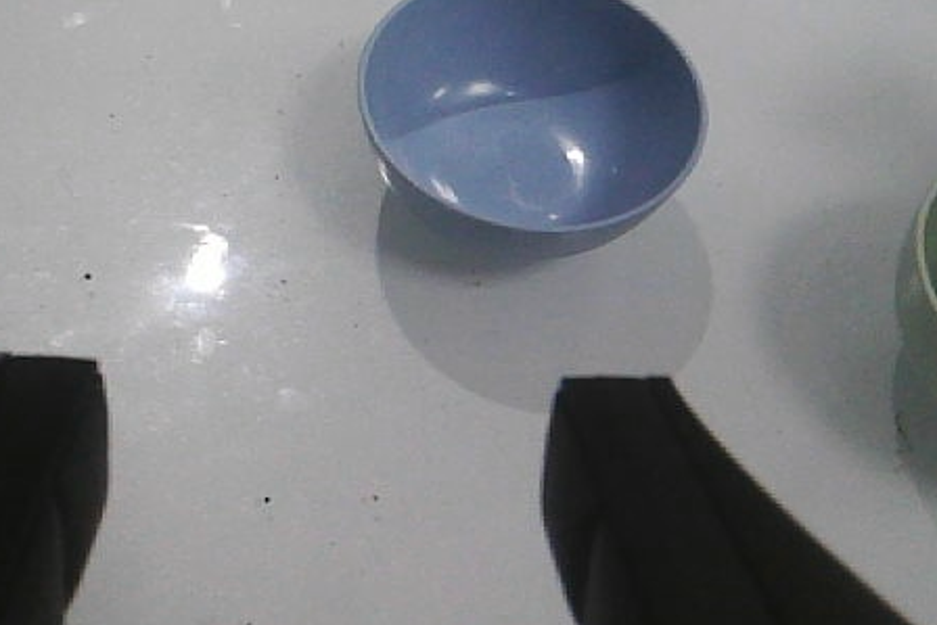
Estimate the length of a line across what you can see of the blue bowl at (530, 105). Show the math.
True size ≈ 13.2 cm
Edge pixels: (365, 54), (697, 155)
Size in pixels = √((697 - 365)² + (155 - 54)²) = 347 px
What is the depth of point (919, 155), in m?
0.452
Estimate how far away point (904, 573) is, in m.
0.348
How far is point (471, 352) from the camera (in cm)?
39.2
